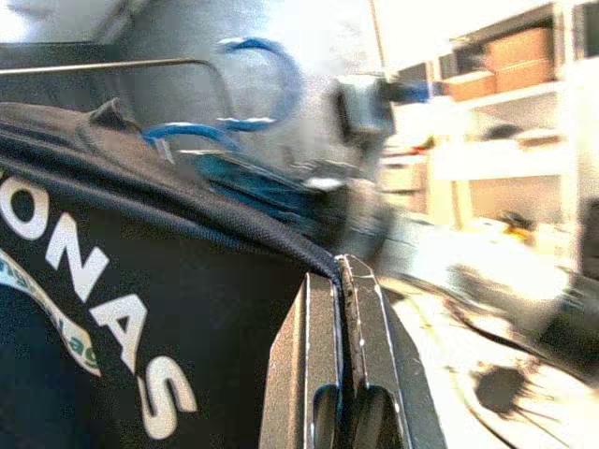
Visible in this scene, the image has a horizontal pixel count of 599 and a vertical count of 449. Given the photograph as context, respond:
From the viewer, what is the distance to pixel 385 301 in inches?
3.22

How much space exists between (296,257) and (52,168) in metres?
0.10

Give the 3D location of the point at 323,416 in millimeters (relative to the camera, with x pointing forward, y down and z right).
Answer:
(61, 31, 3)

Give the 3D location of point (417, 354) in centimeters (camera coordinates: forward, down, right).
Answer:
(7.1, 2.4, 2.1)

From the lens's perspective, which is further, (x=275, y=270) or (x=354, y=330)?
(x=275, y=270)

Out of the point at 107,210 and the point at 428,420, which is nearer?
the point at 428,420

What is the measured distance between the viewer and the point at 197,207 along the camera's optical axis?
0.11 metres

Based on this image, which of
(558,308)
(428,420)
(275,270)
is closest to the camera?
(428,420)

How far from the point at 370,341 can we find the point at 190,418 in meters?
0.09

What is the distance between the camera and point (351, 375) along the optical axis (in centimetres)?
6.9

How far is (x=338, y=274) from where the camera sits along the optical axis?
92 mm

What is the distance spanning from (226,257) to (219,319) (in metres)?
0.02

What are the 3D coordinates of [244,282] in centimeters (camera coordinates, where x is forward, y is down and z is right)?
(11.0, 1.7, -1.7)

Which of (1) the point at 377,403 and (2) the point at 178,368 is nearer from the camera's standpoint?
(1) the point at 377,403

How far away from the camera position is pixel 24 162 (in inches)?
5.85

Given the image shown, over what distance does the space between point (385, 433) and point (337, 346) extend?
0.02m

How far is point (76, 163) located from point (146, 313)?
5.6 centimetres

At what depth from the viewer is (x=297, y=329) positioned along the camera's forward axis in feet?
0.24

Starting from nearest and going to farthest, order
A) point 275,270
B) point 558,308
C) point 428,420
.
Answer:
1. point 428,420
2. point 275,270
3. point 558,308

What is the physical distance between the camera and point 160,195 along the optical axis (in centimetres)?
11.3

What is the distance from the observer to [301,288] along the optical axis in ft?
0.28

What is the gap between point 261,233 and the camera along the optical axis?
0.326 feet
